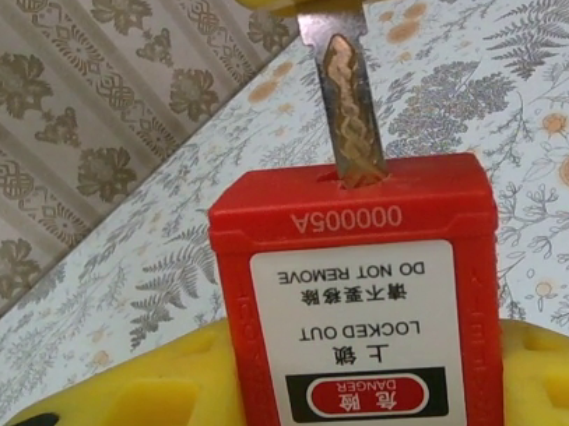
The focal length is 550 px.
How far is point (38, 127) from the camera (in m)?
0.57
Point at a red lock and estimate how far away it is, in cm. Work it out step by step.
Pixel: (362, 289)
Endpoints: (231, 330), (496, 314)
Size in pixels = √((496 − 231)² + (330 − 314)²) = 265 px
Actual size ≈ 3.7 cm
Distance from the camera = focal length × actual size ÷ size in pixels = 550 × 3.7 ÷ 265 = 7.7 cm
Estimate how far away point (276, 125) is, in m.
0.59
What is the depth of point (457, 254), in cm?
7.1
